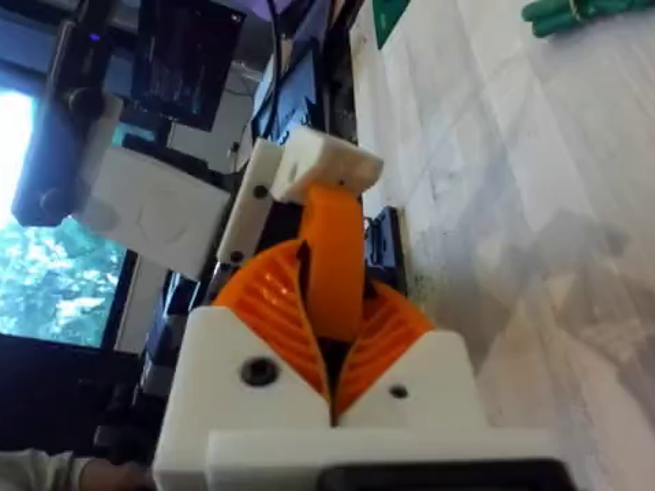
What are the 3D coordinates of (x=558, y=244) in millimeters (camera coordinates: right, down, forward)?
(142, 0, 307)

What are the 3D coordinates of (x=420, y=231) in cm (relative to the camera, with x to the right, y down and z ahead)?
(8.7, -1.3, 46.5)

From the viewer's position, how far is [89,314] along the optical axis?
277.0 centimetres

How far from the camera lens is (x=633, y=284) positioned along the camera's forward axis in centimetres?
25.5

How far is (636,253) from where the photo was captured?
25.8 centimetres

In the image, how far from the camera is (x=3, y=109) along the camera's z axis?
268.5 centimetres

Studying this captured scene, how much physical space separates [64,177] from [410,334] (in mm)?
241

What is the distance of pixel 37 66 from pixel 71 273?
3.727 feet

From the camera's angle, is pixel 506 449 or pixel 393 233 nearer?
pixel 506 449

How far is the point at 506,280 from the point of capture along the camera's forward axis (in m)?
0.343

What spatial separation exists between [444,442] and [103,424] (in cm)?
127.6

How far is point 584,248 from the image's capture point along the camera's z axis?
0.949 feet

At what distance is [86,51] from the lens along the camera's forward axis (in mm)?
290

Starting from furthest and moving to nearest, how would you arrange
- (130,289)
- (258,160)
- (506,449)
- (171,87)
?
(130,289) > (171,87) > (258,160) > (506,449)

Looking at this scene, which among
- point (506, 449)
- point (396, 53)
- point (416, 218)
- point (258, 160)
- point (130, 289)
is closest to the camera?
point (506, 449)

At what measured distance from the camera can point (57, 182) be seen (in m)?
0.300

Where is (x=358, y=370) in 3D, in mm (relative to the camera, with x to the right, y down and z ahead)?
(10, 39, 156)

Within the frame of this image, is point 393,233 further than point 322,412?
Yes

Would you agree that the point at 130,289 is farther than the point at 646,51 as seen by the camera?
Yes

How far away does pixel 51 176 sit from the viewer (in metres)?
0.298

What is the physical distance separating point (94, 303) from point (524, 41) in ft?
9.381

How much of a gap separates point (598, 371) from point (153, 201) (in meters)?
0.267

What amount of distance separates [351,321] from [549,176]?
219 mm
